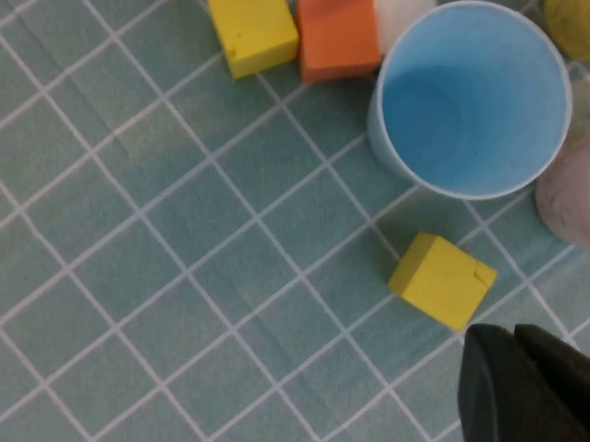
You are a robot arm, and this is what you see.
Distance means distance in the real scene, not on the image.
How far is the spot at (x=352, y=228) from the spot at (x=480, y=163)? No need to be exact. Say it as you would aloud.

three inches

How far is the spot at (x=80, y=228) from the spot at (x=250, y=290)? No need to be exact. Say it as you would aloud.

four inches

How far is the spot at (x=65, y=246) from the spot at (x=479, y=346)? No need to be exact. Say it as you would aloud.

ten inches

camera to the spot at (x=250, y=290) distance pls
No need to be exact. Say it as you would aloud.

twelve inches

